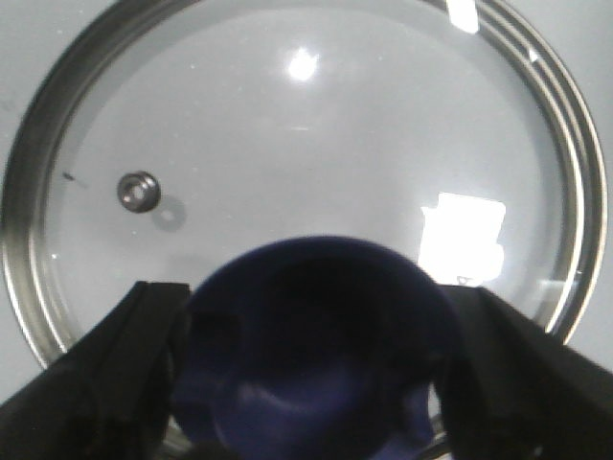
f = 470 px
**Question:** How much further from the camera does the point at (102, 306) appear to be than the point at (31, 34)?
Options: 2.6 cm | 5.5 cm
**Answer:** 2.6 cm

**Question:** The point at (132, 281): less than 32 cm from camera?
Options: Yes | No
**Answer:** Yes

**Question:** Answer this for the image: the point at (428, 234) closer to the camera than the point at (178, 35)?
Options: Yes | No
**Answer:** No

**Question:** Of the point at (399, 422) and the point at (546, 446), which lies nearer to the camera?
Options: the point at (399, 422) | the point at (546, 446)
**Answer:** the point at (546, 446)

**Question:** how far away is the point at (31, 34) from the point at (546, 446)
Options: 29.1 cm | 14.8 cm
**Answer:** 14.8 cm

